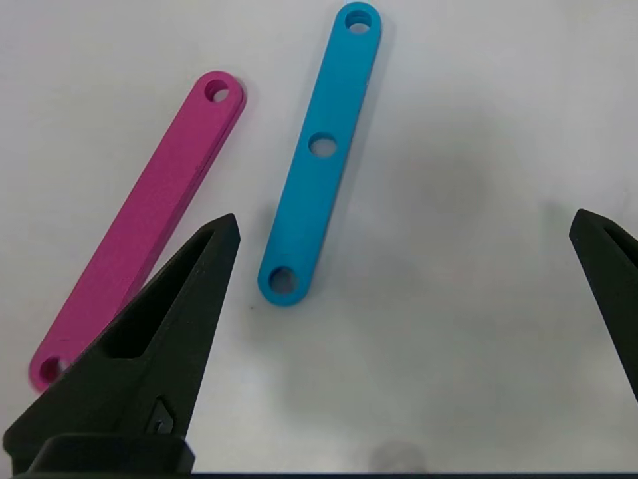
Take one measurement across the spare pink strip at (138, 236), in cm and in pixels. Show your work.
Actual span ≈ 2.0 cm
Endpoints: (113, 221), (163, 250)
Span in pixels = √((163 − 113)² + (250 − 221)²) = 58 px
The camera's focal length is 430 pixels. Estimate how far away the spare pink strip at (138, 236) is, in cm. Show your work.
Distance = focal length × actual span ÷ span in pixels = 430 × 2.0 ÷ 58 = 14.8 cm
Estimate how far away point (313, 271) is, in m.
0.15
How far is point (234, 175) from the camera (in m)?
0.16
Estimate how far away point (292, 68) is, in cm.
17.0
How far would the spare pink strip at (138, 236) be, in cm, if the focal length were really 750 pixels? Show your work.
Distance = focal length × actual span ÷ span in pixels = 750 × 2.0 ÷ 58 = 25.9 cm
